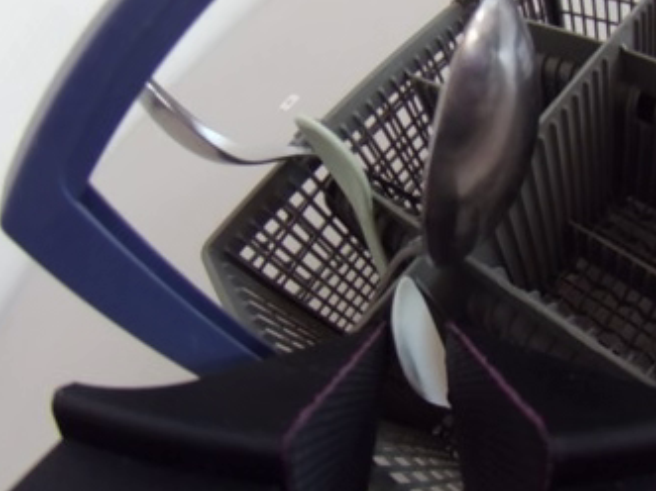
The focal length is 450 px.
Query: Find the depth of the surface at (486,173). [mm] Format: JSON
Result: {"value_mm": 77}
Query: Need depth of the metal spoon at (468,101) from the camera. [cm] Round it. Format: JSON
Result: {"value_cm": 7}
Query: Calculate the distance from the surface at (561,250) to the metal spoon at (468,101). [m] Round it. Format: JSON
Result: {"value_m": 0.13}
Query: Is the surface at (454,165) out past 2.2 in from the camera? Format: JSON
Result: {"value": true}
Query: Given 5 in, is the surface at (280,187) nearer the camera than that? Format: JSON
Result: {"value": false}
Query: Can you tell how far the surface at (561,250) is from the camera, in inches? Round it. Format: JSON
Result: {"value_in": 7}
